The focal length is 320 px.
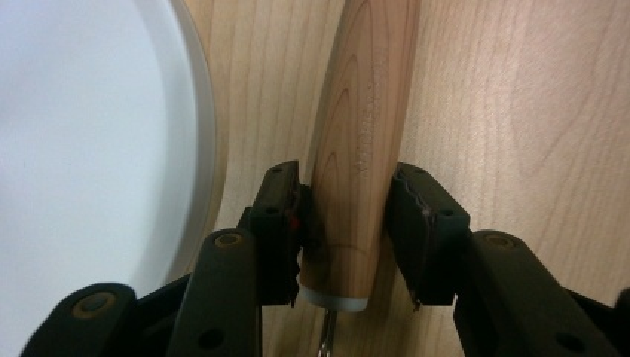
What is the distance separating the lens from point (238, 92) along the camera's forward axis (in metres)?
0.115

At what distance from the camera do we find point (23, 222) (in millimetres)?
121

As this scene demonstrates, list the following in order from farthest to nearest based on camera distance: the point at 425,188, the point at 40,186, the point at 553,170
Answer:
the point at 40,186 → the point at 553,170 → the point at 425,188

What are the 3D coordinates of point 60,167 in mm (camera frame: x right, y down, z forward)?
(-93, -4, 117)

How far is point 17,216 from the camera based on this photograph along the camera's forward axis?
4.80 inches

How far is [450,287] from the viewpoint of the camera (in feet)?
0.238

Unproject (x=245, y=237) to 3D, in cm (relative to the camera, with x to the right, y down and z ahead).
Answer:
(-1.5, 1.3, 6.9)

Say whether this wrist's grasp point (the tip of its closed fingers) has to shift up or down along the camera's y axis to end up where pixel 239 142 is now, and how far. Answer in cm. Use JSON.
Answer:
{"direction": "up", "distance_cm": 2.0}

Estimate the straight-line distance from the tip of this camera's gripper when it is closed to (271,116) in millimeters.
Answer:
38

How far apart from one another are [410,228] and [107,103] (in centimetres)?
10.9

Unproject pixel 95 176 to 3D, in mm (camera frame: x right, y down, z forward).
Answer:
(-78, -1, 115)

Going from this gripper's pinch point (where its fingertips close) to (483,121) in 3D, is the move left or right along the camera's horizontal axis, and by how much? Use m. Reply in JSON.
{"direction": "right", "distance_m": 0.043}

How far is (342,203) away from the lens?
0.262 feet

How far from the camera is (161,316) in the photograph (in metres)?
0.063

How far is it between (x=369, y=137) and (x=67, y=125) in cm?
11.0

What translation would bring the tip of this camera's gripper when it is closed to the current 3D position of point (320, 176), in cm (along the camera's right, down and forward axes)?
(-0.9, -0.7, -2.7)

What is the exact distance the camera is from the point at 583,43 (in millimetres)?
96

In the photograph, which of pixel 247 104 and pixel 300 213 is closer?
pixel 300 213

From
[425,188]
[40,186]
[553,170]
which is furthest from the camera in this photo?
[40,186]

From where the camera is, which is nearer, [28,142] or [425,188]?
[425,188]

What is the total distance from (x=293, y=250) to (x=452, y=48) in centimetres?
8.1

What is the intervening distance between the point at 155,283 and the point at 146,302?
57 mm

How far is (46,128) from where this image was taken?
0.386 feet

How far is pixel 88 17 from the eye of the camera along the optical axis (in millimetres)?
112

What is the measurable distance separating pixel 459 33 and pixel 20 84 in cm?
15.7

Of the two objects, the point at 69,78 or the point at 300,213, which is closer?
the point at 300,213

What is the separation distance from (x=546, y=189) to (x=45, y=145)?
174mm
